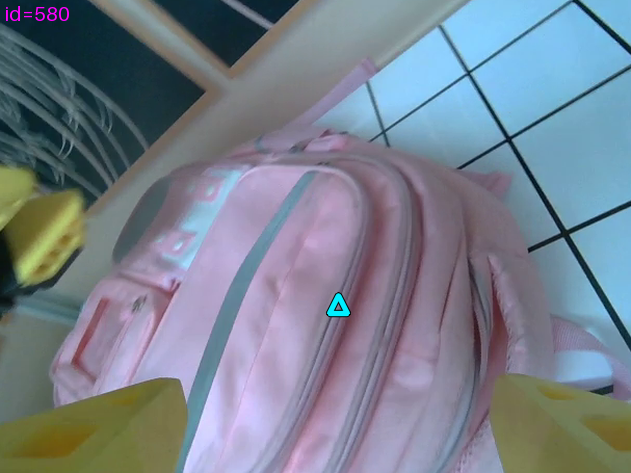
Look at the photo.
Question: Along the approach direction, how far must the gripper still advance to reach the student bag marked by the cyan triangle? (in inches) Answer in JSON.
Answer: {"value_in": 4.7}

